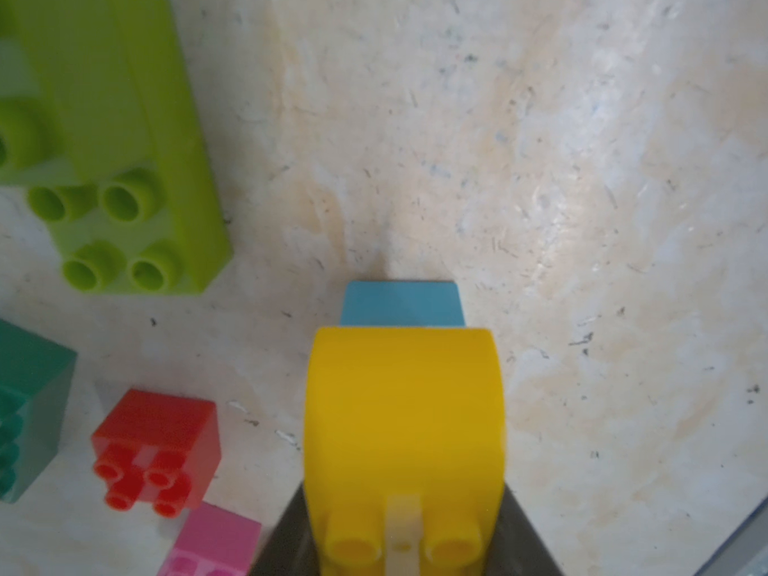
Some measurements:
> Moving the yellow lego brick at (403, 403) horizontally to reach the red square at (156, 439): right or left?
Left
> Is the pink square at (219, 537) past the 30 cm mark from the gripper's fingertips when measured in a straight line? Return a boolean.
False
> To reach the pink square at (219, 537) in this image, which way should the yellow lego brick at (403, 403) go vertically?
Down
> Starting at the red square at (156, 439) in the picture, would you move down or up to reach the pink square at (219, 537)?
Down
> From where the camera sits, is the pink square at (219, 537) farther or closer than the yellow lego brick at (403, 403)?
Farther
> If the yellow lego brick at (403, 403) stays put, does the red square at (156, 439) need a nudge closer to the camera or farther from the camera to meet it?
Closer
